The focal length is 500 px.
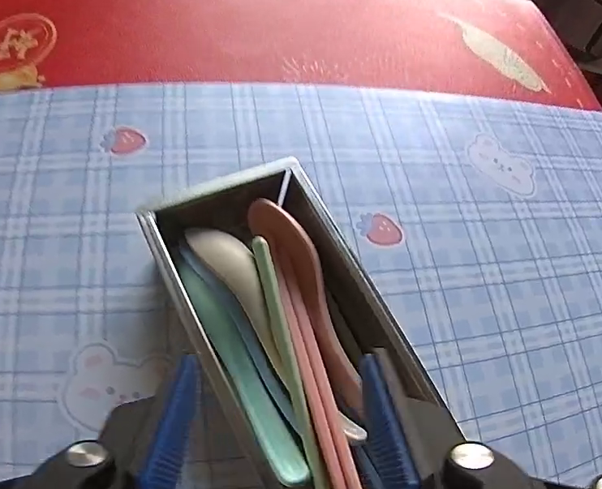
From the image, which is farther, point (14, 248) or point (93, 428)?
point (14, 248)

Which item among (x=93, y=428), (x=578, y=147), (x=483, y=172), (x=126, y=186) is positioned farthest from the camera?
(x=578, y=147)

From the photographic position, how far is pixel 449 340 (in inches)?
11.53

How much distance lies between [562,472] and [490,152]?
25.1 centimetres

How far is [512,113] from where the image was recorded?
42.1cm

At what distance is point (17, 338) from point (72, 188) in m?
0.104

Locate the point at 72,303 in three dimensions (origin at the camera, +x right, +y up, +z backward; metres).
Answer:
(-0.127, -0.034, -0.257)

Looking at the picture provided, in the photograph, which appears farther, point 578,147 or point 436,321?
point 578,147

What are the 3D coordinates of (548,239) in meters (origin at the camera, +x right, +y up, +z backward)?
(0.190, 0.003, -0.351)

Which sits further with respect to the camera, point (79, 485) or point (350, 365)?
point (350, 365)

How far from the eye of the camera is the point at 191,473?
22.7 centimetres

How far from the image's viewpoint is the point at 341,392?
24.9 cm

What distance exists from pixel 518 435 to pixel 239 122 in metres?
0.281

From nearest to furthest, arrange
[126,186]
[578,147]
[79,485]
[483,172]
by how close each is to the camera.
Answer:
[79,485] → [126,186] → [483,172] → [578,147]

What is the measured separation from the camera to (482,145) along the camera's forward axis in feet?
1.274

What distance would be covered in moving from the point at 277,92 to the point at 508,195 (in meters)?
0.196

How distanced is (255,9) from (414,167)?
214mm

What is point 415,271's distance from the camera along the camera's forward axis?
12.32 inches

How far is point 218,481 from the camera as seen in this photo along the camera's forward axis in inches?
8.96

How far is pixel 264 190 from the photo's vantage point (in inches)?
11.21

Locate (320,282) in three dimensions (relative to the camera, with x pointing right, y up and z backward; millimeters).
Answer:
(10, -20, -264)

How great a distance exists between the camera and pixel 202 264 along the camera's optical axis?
25.7cm

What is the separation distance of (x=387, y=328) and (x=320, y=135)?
6.55 inches
